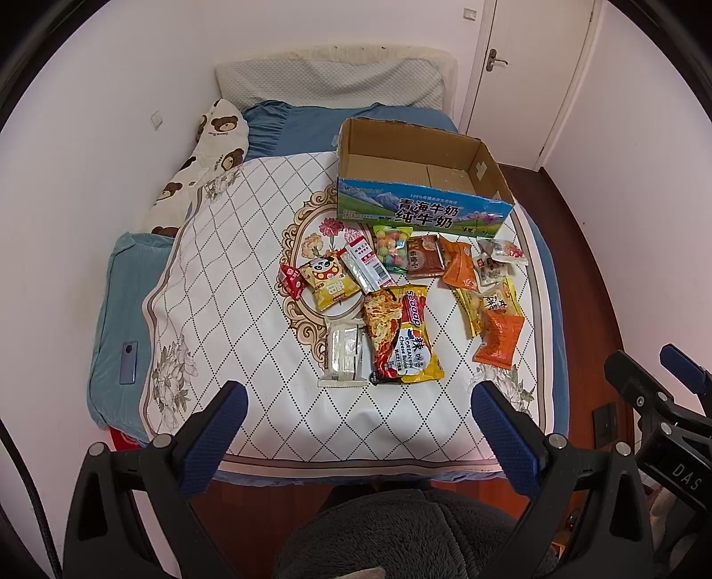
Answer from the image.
Operator: What distance separates the box seen at (423, 178) from the bed seen at (249, 267)?
Robot: 43.4 centimetres
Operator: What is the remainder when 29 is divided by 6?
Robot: The remainder is 5.
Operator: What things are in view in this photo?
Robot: In view are a bed with a patterned cover, an open cardboard box, assorted snack packets, a pillow with bear faces, a phone, a white door and black robotic arms with blue pads.
Operator: The box seen at (423, 178) — depth?
Robot: 58.3 centimetres
Operator: Check whether the distance from the camera to the bed seen at (249, 267) exceeds 20 centimetres. (Y/N)
Robot: Y
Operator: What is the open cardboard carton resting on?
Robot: The open cardboard carton is resting on the bed.
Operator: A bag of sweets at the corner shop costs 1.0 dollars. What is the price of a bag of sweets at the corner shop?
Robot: A bag of sweets there costs 1.0 dollars.
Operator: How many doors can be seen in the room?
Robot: There is one door in the room.
